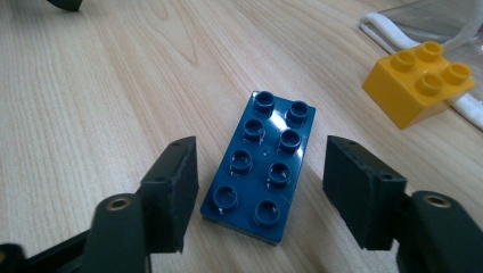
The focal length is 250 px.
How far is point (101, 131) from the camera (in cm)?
12.0
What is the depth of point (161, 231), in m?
0.07
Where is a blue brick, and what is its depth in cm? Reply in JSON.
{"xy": [247, 203], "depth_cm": 9.3}
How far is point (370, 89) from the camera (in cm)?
13.0
